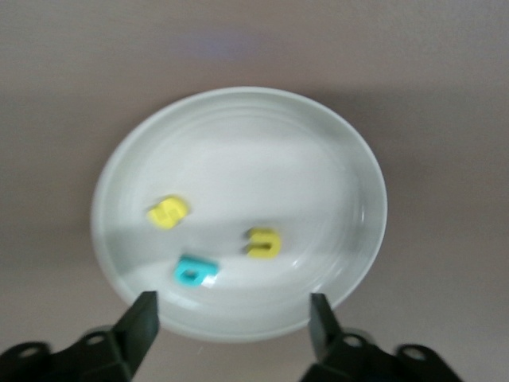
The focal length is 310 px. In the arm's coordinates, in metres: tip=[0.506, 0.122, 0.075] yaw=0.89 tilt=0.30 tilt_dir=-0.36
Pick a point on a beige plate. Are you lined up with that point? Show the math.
Beige plate: at (262, 151)
Where the gripper would land: (230, 229)
Error right in the image ~ 0.025 m
Error up in the image ~ 0.061 m
Image right, in the arm's axes = (cos(yaw), sin(yaw)) = (cos(0.89), sin(0.89)) = (0.629, 0.777)
Image up, in the arm's axes = (-sin(yaw), cos(yaw)) = (-0.777, 0.629)
Move = error right * image right + error up * image up = 0.025 * (0.629, 0.777) + 0.061 * (-0.777, 0.629) = (-0.032, 0.058) m
Goal = tip + move = (0.506, 0.122) + (-0.032, 0.058) = (0.474, 0.180) m
Length of the move = sqrt((-0.032)**2 + 0.058**2) = 0.066 m
Lined up (within 0.02 m)? 0.066 >= 0.02, so no
